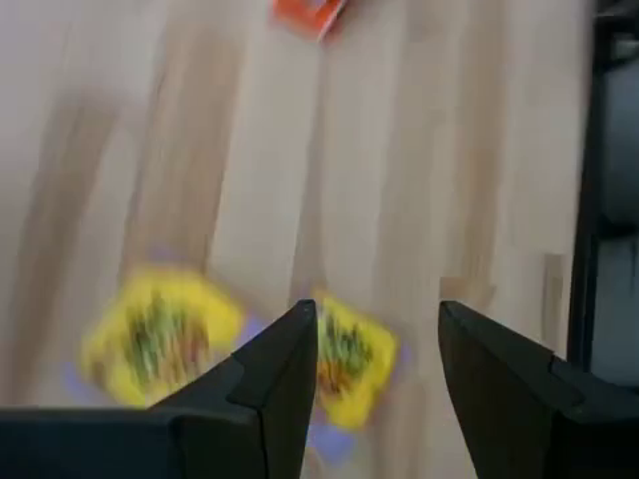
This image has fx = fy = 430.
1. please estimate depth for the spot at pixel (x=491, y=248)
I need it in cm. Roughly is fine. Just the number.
27
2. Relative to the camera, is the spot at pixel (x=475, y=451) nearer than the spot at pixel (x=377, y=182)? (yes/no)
Yes.
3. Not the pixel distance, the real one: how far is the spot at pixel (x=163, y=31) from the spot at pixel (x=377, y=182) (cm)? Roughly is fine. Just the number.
14
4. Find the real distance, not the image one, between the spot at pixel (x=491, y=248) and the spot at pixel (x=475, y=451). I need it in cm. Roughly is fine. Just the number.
21
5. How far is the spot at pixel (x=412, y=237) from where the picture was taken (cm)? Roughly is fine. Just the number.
26
